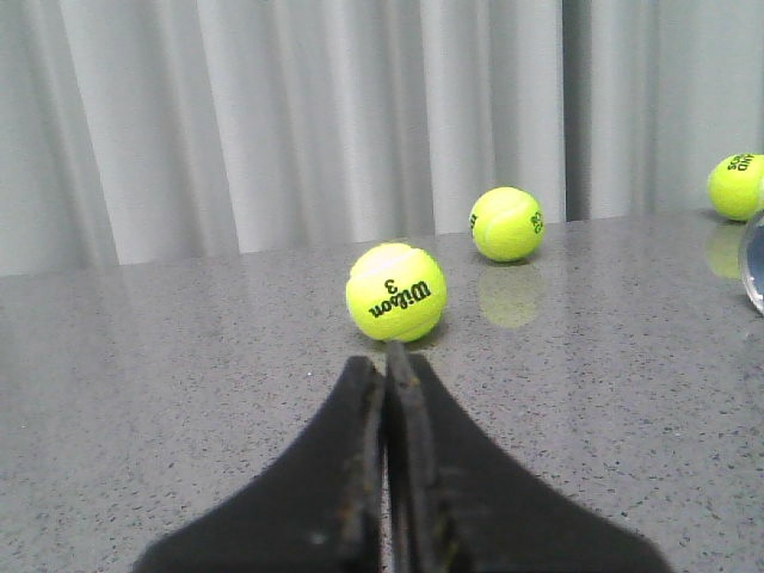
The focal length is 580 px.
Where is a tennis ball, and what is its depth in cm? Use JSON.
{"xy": [396, 283], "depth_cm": 37.1}
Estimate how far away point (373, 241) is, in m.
0.673
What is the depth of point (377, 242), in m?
0.665
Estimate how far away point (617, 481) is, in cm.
24.9
